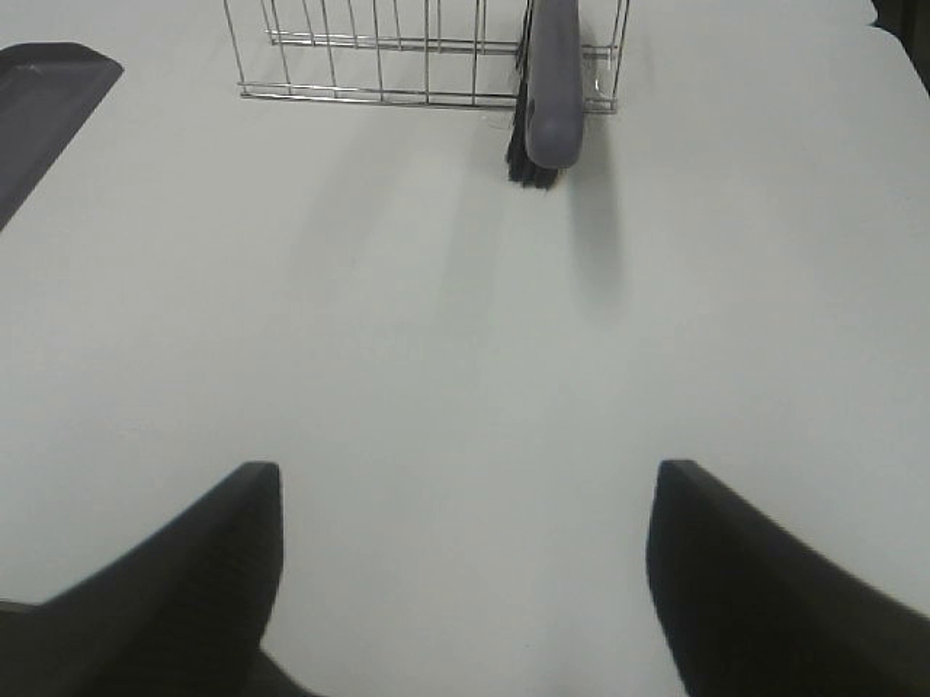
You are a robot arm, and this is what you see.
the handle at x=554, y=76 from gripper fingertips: 28.8 centimeters.
